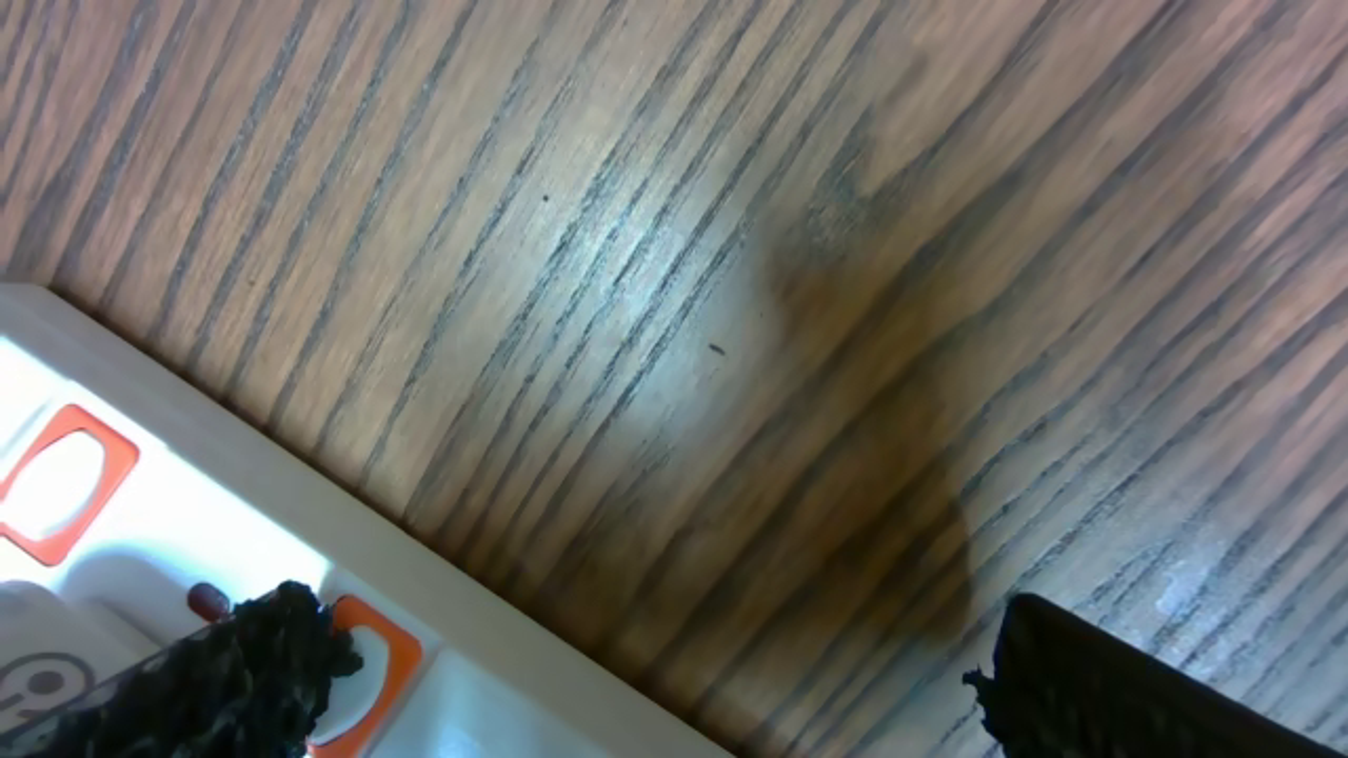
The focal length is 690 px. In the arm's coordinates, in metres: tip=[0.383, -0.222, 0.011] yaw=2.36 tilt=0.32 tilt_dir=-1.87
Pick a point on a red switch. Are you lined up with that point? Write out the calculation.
Red switch: at (378, 645)
Spot straight below the gripper: (685, 570)
Offset right in the picture ≈ -0.043 m
Offset up in the picture ≈ -0.006 m
Picture right, in the arm's axes = (cos(yaw), sin(yaw)) = (cos(2.36), sin(2.36)) = (-0.710, 0.704)
Picture up, in the arm's axes = (-sin(yaw), cos(yaw)) = (-0.704, -0.710)
Move = offset right × picture right + offset up × picture up = -0.043 × (-0.710, 0.704) + (-0.006) × (-0.704, -0.710) = (0.035, -0.026) m
Target = tip + move = (0.383, -0.222) + (0.035, -0.026) = (0.418, -0.248) m
Distance to move = √(0.035² + (-0.026)²) = 0.044 m
Lined up (within 0.02 m)? 0.044 ≥ 0.02, so no
